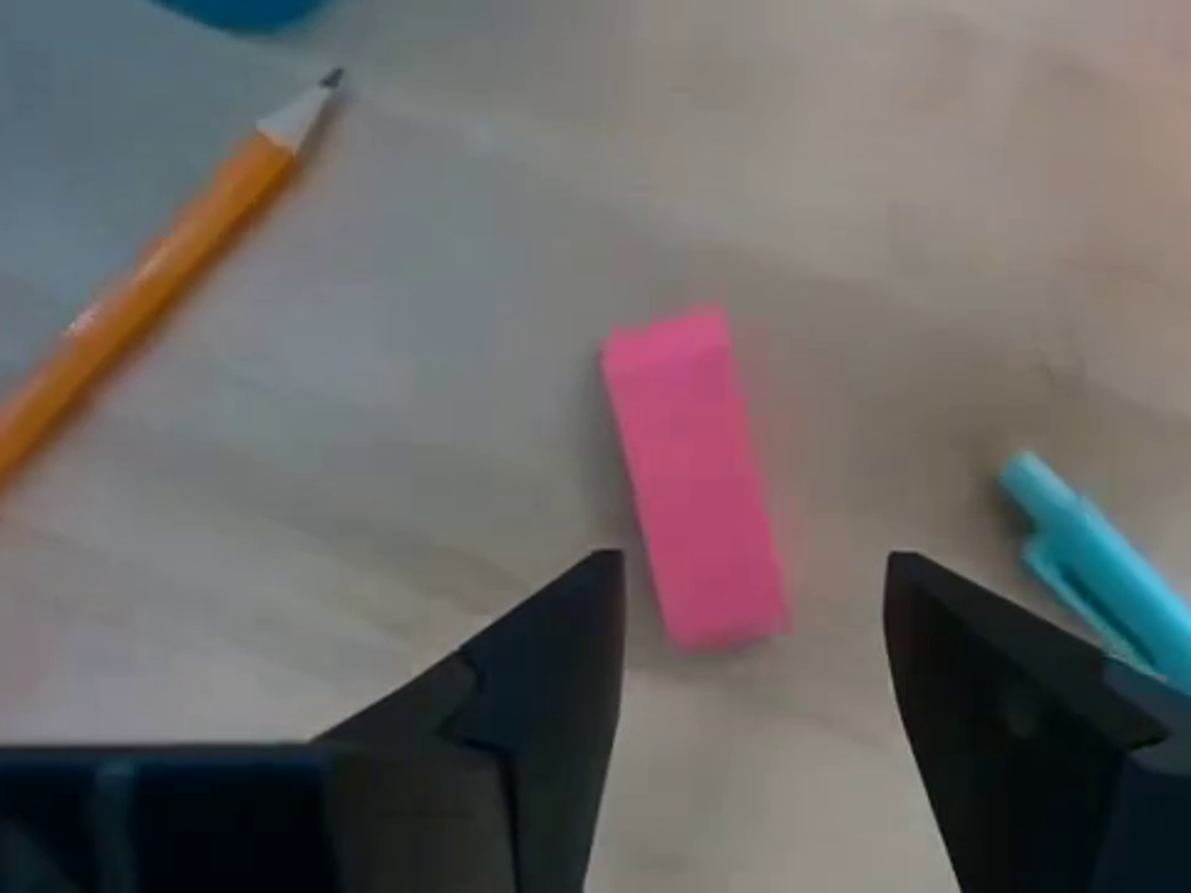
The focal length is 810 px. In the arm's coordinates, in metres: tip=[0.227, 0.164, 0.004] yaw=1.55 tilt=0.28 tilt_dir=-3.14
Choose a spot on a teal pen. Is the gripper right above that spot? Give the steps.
Teal pen: at (1147, 628)
Spot straight below the gripper: (761, 569)
Gap right in the image: about 0.061 m
Gap up in the image: about -0.010 m
Image right, in the arm's axes = (cos(yaw), sin(yaw)) = (cos(1.55), sin(1.55)) = (0.021, 1.000)
Image up, in the arm's axes = (-sin(yaw), cos(yaw)) = (-1.000, 0.021)
Move = gap right * image right + gap up * image up = 0.061 * (0.021, 1.000) + (-0.010) * (-1.000, 0.021) = (0.011, 0.061) m
Goal = tip + move = (0.227, 0.164) + (0.011, 0.061) = (0.238, 0.225) m
Distance to move = sqrt(0.011^2 + 0.061^2) = 0.062 m
Lined up (within 0.02 m)? 0.062 >= 0.02, so no
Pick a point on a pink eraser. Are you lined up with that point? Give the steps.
Pink eraser: at (691, 477)
Spot straight below the gripper: (761, 569)
Gap right in the image: about -0.011 m
Gap up in the image: about 0.015 m
Image right, in the arm's axes = (cos(yaw), sin(yaw)) = (cos(1.55), sin(1.55)) = (0.021, 1.000)
Image up, in the arm's axes = (-sin(yaw), cos(yaw)) = (-1.000, 0.021)
Move = gap right * image right + gap up * image up = -0.011 * (0.021, 1.000) + 0.015 * (-1.000, 0.021) = (-0.015, -0.011) m
Goal = tip + move = (0.227, 0.164) + (-0.015, -0.011) = (0.212, 0.153) m
Distance to move = sqrt((-0.015)^2 + (-0.011)^2) = 0.019 m
Lined up (within 0.02 m)? 0.019 < 0.02, so yes
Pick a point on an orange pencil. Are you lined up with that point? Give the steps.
Orange pencil: at (100, 336)
Spot straight below the gripper: (761, 569)
Gap right in the image: about -0.100 m
Gap up in the image: about 0.037 m
Image right, in the arm's axes = (cos(yaw), sin(yaw)) = (cos(1.55), sin(1.55)) = (0.021, 1.000)
Image up, in the arm's axes = (-sin(yaw), cos(yaw)) = (-1.000, 0.021)
Move = gap right * image right + gap up * image up = -0.100 * (0.021, 1.000) + 0.037 * (-1.000, 0.021) = (-0.039, -0.099) m
Goal = tip + move = (0.227, 0.164) + (-0.039, -0.099) = (0.188, 0.065) m
Distance to move = sqrt((-0.039)^2 + (-0.099)^2) = 0.106 m
Lined up (within 0.02 m)? 0.106 >= 0.02, so no
